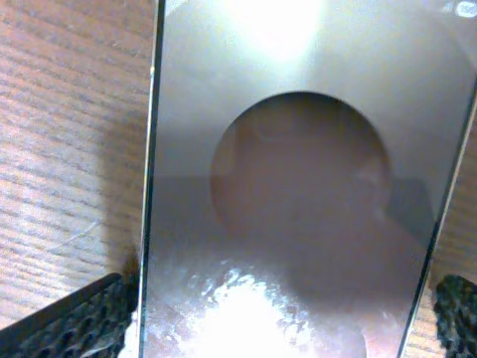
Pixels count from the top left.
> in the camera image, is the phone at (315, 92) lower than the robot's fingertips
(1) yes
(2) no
(2)
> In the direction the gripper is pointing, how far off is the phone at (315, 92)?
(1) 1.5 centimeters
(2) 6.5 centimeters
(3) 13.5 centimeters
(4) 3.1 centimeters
(1)
